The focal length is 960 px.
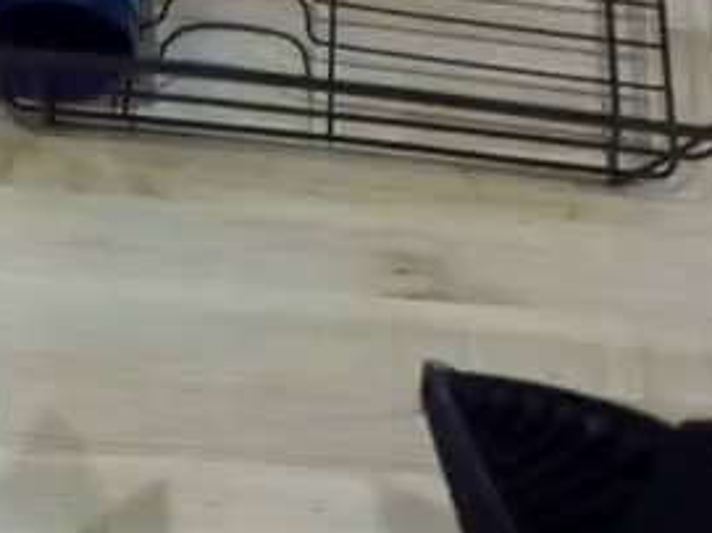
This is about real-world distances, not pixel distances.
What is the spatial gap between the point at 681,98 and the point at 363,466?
11.48 inches

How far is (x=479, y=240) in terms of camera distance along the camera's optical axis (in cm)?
54.0

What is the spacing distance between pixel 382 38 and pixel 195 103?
0.117 meters

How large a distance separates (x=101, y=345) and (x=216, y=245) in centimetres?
8.1

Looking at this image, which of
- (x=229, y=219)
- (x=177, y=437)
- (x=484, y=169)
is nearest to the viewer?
(x=177, y=437)

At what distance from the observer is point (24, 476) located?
0.441m

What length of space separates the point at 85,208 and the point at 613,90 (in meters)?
0.310

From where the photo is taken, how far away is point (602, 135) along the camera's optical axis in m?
0.578

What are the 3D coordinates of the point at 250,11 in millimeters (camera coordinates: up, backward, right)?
(146, -552, -61)

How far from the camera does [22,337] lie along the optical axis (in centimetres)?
46.2

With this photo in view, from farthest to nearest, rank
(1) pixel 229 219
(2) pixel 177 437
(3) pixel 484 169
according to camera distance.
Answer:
1. (3) pixel 484 169
2. (1) pixel 229 219
3. (2) pixel 177 437

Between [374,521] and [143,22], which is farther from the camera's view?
[143,22]

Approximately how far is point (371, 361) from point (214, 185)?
12.5 cm

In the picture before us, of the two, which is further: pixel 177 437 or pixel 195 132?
pixel 195 132

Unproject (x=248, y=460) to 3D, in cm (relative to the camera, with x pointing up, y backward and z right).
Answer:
(-9.6, -47.1, -5.3)

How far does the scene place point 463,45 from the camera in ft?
1.892

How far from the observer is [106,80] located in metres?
0.488

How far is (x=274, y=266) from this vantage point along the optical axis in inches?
19.95

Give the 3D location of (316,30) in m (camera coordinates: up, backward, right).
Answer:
(0.135, -0.558, -0.024)

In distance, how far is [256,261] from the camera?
0.505m

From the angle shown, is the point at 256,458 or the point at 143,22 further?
the point at 143,22

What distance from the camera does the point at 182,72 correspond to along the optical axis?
457 mm

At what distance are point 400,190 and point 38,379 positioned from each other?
220mm
